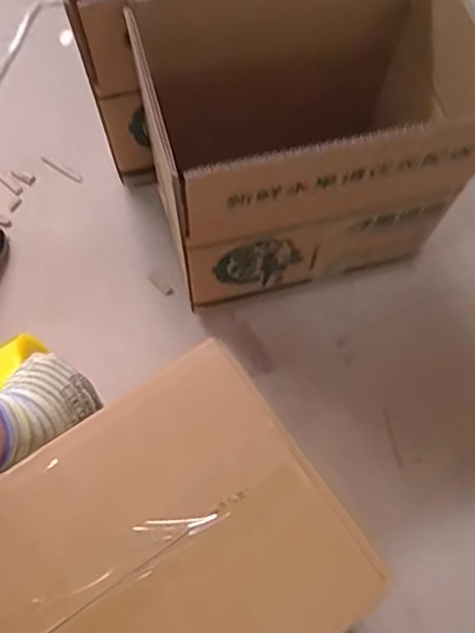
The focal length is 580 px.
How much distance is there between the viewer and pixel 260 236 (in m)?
0.570

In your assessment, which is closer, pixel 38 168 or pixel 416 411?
pixel 416 411

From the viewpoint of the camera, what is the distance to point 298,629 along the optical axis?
1.136 feet

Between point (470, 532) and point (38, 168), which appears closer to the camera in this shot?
point (470, 532)

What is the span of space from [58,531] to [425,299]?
0.556 metres

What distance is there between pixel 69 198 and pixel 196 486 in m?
0.554

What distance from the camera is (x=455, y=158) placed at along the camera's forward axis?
52.8 centimetres

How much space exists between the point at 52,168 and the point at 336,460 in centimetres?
55.0

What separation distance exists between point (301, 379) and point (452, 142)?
0.335 m

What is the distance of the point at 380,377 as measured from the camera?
2.329 feet

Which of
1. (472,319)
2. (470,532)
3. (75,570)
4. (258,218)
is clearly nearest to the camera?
(75,570)

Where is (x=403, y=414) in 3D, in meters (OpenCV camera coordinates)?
(0.199, 0.117, 0.691)

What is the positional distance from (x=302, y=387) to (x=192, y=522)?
0.368m

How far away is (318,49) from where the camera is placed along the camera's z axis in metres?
0.597

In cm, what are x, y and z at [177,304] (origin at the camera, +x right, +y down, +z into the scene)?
(-7.8, -1.6, 74.8)

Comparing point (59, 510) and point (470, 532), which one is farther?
point (470, 532)

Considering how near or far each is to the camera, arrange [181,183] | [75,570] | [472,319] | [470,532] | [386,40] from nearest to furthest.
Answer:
[75,570], [181,183], [386,40], [470,532], [472,319]

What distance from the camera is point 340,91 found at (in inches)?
25.39

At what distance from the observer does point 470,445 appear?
665 millimetres

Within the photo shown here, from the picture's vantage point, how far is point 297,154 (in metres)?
0.459

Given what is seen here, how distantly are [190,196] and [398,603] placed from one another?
0.518m

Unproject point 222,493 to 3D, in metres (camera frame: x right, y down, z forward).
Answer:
(-0.010, 0.113, 0.370)

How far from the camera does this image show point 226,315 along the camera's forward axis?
2.410 ft
